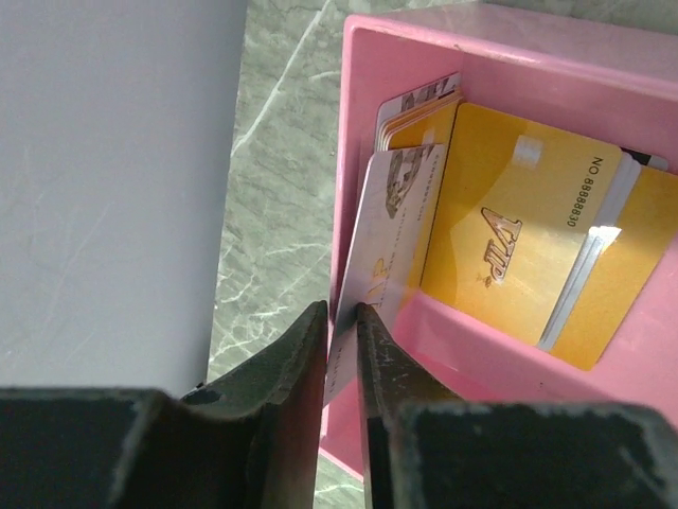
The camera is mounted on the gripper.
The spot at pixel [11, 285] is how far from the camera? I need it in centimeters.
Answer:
Approximately 23.1cm.
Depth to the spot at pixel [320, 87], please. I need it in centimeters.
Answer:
Depth: 20.2cm.
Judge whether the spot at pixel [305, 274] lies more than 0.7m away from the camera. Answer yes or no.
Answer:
No.
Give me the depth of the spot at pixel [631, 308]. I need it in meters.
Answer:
About 0.159m.
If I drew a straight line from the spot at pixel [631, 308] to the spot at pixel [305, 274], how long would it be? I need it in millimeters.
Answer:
They're about 165mm apart.
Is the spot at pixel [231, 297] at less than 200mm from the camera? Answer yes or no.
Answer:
No.
